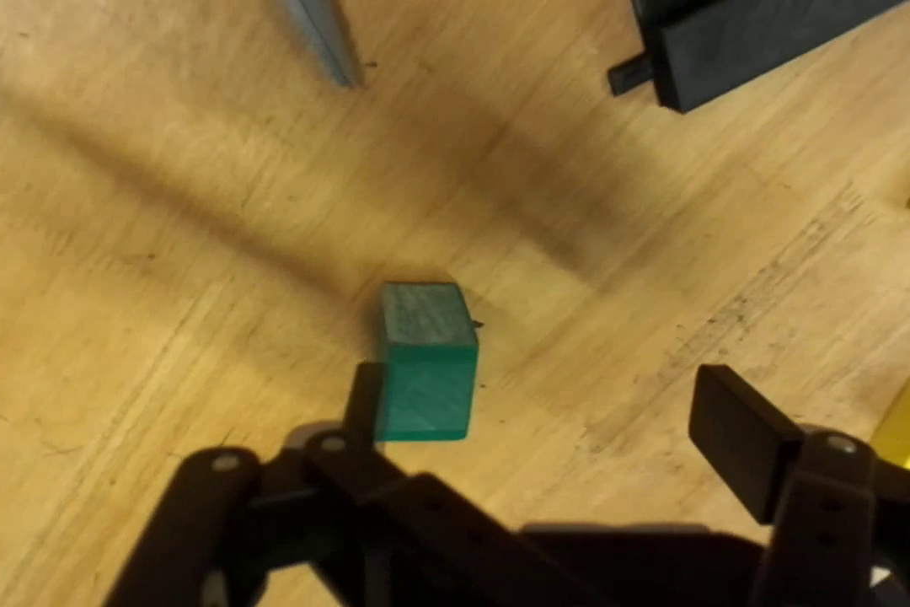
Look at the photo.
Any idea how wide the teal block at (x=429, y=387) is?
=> 1.1 inches
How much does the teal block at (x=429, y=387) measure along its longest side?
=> 2.0 inches
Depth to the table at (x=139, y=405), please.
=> 8.5 inches
